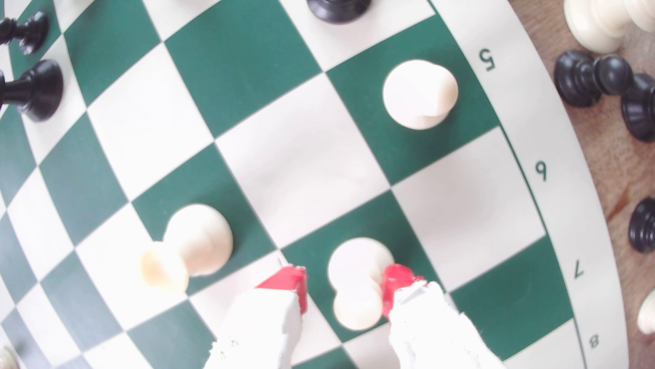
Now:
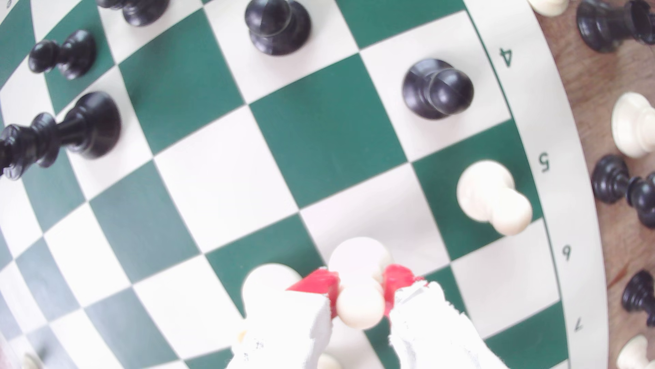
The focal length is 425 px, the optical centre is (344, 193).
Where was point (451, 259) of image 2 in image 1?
[392, 183]
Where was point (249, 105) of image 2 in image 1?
[164, 42]
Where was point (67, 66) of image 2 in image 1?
[23, 40]
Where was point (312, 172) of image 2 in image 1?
[224, 97]
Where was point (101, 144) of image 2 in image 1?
[45, 103]
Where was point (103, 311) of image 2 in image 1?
[55, 281]
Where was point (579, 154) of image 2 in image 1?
[531, 50]
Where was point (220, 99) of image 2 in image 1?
[140, 43]
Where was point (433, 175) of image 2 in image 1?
[353, 84]
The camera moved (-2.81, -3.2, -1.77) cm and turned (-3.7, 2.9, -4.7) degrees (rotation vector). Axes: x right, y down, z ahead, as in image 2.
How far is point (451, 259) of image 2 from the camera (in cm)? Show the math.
Same point in image 1: (392, 183)
Lens distortion: small
With the camera's turn undone = (392, 183) rotated by (3.7, -2.9, 4.7) degrees = (372, 159)
Shift in y = 159 - 259 = -100 px
Pixels from centre = 159 - 193 = -34 px
Depth = (focal length * move down - pixels from centre * move ahead) / shift = (425 * (-3.2) - (-34) * (-1.77)) / (-100) = (-1360 - 60.18) / (-100) = -1420.18 / (-100) = 14.2 cm
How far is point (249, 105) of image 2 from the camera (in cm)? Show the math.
Same point in image 1: (164, 42)
Lens distortion: too large to triangulate
Estimated depth ≈ 12.5 cm
